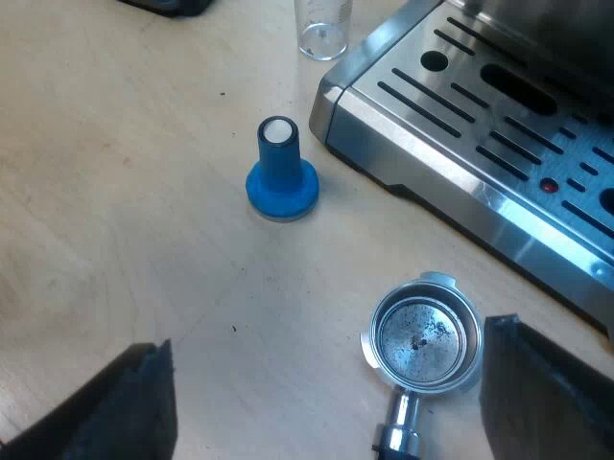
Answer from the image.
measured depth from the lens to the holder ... 323mm.
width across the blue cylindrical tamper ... 43mm.
